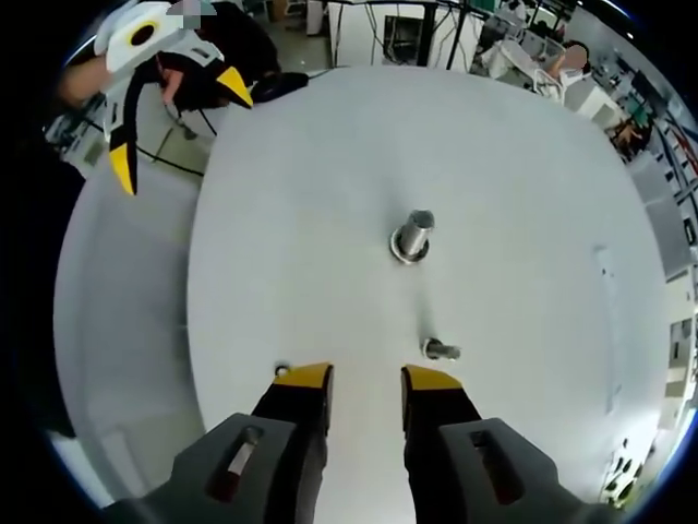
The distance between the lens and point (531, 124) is 29.7 cm.
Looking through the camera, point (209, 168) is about 26.2 cm away.
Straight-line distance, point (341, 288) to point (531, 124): 48.1 cm.
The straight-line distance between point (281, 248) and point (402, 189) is 14.4 cm.
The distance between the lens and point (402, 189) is 24.2 cm.
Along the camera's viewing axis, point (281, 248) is 22.5 cm out.
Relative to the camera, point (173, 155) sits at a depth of 73.0 cm.
